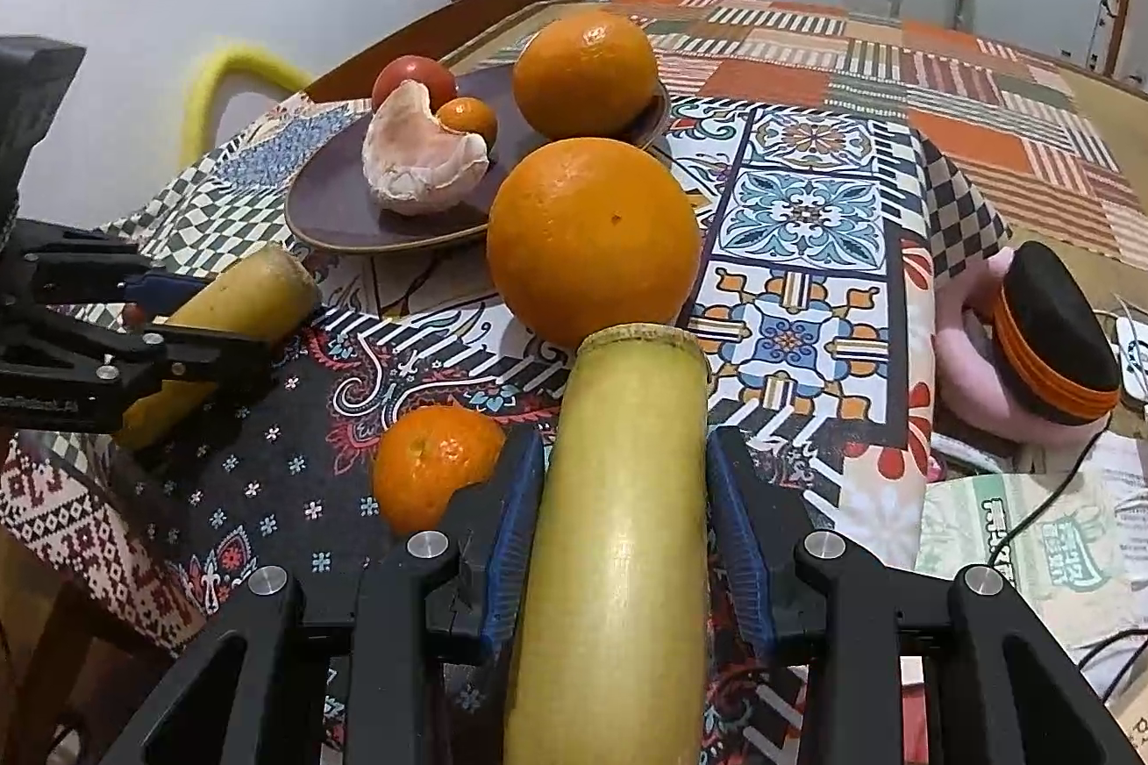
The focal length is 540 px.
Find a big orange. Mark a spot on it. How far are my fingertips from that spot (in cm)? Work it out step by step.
Where the fingertips would meet: at (623, 461), depth ≈ 12.9 cm
Big orange: at (595, 238), depth ≈ 13.6 cm
Ahead = object depth − fingertip depth = 13.6 − 12.9 = 0.7 cm
Right of the fingertips ≈ -0.7 cm
Down from the fingertips ≈ -5.5 cm
Distance = √(ahead² + right² + down²) = √(0.7² + (-0.7)² + (-5.5)²) = 5.6 cm
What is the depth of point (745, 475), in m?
0.098
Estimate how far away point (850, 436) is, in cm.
13.6
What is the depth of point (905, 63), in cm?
79.3
